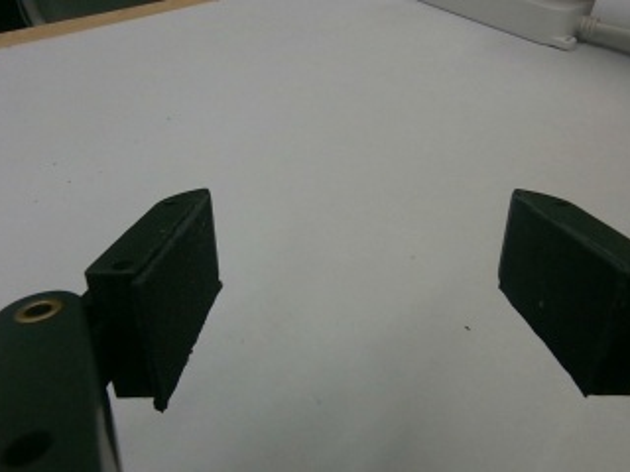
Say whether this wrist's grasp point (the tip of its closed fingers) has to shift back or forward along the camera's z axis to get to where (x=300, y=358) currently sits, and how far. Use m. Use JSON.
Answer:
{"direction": "forward", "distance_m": 0.061}

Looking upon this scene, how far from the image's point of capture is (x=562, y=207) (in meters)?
0.093

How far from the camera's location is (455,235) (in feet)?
0.709

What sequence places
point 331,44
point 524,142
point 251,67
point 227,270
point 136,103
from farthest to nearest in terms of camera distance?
1. point 331,44
2. point 251,67
3. point 136,103
4. point 524,142
5. point 227,270

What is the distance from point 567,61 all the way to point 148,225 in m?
0.410

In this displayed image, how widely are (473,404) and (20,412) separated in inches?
5.65

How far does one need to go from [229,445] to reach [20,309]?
0.096 m

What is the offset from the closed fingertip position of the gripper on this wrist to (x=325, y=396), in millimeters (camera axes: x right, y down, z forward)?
(-5, 64, 50)

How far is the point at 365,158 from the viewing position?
0.871 feet

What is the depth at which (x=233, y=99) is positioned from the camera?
319mm

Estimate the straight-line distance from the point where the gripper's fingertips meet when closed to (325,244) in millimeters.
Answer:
106

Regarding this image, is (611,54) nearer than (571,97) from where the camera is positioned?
No

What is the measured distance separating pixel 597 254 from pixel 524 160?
210 millimetres

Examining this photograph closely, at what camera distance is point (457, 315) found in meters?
0.182

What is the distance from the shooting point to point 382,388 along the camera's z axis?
0.159 metres

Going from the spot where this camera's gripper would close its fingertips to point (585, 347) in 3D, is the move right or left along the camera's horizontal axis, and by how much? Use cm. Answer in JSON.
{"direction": "right", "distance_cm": 4.3}

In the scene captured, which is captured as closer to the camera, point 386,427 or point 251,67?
point 386,427

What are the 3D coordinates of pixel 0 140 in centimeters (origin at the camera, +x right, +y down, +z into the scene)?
(-20.3, -6.2, 28.2)

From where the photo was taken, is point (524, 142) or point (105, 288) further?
point (524, 142)

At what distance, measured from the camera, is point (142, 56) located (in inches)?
14.84

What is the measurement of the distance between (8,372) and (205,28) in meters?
0.432

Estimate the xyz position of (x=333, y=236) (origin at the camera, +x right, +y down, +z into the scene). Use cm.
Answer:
(1.0, 0.0, 21.6)

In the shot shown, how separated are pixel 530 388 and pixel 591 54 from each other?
36.0 cm

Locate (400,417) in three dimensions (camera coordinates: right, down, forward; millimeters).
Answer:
(31, 65, 151)

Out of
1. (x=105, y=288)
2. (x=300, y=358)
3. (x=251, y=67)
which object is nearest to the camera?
(x=105, y=288)

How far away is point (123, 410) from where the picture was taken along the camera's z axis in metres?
0.155

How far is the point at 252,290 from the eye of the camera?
19.3 centimetres
